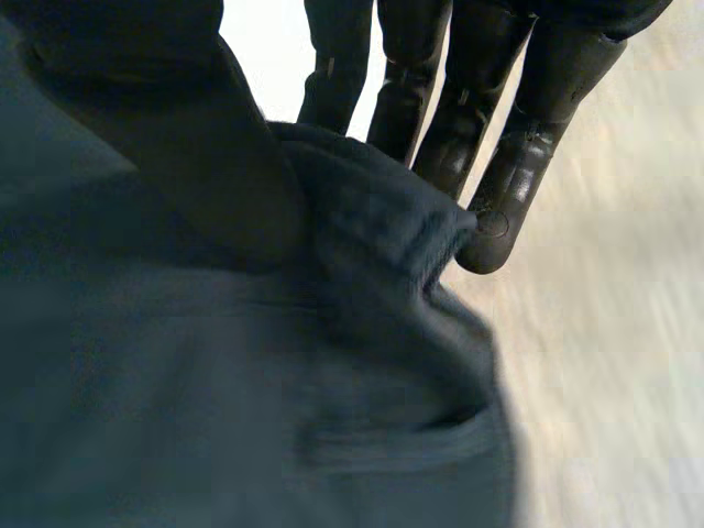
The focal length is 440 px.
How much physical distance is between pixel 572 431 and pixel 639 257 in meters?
0.246

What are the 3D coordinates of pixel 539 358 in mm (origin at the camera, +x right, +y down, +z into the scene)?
(267, 136, 602)

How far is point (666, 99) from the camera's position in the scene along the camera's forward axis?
59.4 cm

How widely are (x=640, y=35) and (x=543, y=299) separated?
413 millimetres

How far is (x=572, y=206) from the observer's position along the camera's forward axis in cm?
62.4

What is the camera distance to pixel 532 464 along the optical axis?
578mm

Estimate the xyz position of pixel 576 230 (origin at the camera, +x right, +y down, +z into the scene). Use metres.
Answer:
(0.326, -0.043, 0.614)

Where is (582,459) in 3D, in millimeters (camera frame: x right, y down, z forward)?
(302, 256, 552)

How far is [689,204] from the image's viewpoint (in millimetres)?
556

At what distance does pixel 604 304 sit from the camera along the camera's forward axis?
0.578 m

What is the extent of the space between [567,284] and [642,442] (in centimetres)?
21.3

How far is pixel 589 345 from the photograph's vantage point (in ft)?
1.889

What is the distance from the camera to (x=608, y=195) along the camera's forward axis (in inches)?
23.77

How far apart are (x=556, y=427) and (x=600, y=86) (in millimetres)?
496

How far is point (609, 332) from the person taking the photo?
1.863 ft

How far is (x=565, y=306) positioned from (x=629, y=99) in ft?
1.027

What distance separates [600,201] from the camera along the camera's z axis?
1.993 ft

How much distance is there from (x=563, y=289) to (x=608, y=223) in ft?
0.359
